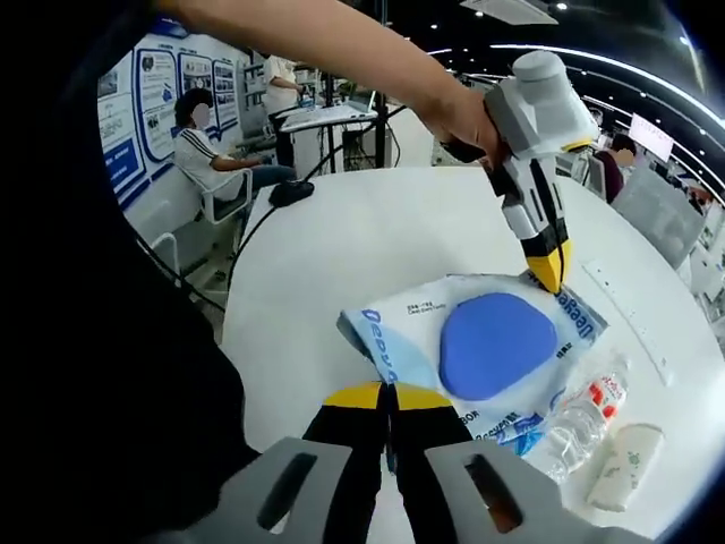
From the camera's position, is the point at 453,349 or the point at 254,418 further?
the point at 254,418

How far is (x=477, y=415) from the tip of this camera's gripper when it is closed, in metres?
0.06

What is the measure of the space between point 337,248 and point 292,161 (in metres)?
1.82

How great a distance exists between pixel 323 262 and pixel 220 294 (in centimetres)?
120.0

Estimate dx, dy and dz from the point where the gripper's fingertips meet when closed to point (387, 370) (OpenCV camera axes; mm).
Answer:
(-8, -3, 1)

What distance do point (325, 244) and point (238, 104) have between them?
4.64 metres

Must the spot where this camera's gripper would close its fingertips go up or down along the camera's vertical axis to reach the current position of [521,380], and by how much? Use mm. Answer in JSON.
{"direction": "down", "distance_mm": 23}

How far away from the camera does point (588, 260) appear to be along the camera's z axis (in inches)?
13.84

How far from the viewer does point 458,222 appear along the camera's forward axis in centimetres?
40.6

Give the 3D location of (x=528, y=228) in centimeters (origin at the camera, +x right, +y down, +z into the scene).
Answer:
(11.6, -3.9, 16.3)

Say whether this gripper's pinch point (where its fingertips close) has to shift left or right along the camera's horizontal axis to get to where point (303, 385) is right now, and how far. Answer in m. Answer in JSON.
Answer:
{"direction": "left", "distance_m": 0.087}

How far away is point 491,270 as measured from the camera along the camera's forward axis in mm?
322

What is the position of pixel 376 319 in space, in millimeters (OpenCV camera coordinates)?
(-3, 26, 150)

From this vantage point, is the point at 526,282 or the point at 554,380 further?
the point at 526,282

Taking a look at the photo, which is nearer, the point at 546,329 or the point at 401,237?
the point at 546,329

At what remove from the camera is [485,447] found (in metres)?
0.06

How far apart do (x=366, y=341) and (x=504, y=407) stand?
4.40 inches

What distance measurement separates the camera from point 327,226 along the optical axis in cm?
39.0

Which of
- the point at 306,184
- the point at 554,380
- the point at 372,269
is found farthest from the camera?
the point at 306,184

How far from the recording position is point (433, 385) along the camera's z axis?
13.8 centimetres

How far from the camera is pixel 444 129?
175mm

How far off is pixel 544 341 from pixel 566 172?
2691mm

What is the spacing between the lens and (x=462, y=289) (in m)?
0.19

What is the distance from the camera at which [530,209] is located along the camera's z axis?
0.16 metres

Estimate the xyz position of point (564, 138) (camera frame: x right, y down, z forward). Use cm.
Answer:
(11.9, -9.0, 10.3)

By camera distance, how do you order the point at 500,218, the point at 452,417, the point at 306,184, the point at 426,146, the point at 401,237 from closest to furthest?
the point at 452,417 → the point at 401,237 → the point at 500,218 → the point at 306,184 → the point at 426,146

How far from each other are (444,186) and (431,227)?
190 millimetres
